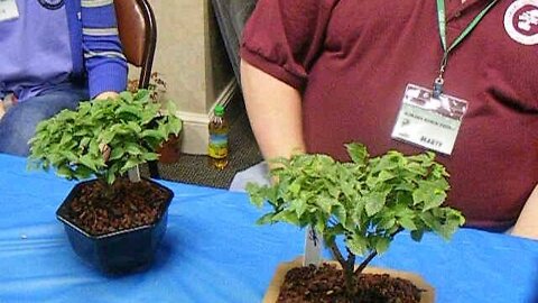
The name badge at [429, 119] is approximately ten centimetres in width.
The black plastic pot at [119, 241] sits one hundred sixty-one centimetres from the camera.
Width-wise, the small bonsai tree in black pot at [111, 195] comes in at twenty-three centimetres.
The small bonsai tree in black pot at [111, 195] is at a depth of one hundred sixty-five centimetres.
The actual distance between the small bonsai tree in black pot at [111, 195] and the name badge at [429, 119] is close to sixty-one centimetres.
